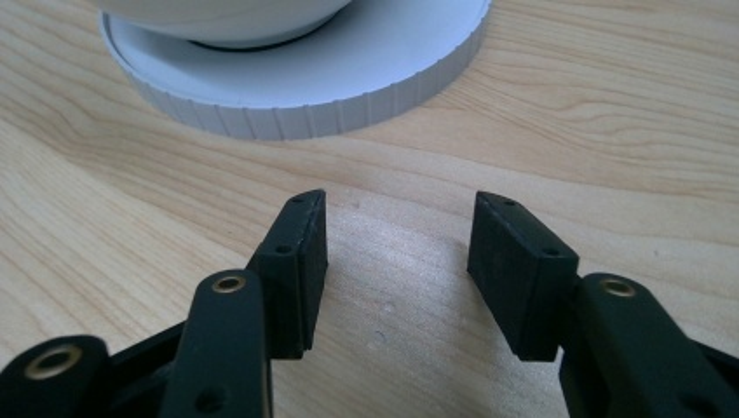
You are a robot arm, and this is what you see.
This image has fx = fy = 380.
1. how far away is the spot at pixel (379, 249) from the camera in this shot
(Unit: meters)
0.113 metres
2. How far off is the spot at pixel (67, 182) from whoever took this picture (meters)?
0.130 metres
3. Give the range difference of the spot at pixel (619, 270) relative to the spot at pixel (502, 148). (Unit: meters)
-0.024 metres
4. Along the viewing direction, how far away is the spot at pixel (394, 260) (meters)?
0.111 metres
